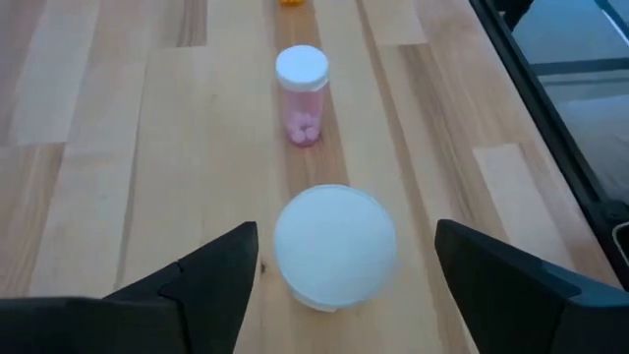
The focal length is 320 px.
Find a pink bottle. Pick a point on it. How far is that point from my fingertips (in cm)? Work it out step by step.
Where the fingertips would meet: pixel (347, 235), depth ~ 11.0 cm
Pink bottle: pixel (302, 65), depth ~ 15.8 cm
Ahead = object depth - fingertip depth = 15.8 - 11.0 = 4.8 cm
Right of the fingertips ~ -1.8 cm
Down from the fingertips ~ -7.6 cm
Straight-line distance = sqrt(ahead**2 + right**2 + down**2) = sqrt(4.8**2 + (-1.8)**2 + (-7.6)**2) = 9.2 cm
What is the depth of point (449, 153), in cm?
21.3
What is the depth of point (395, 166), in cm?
20.7
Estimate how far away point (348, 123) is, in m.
0.220
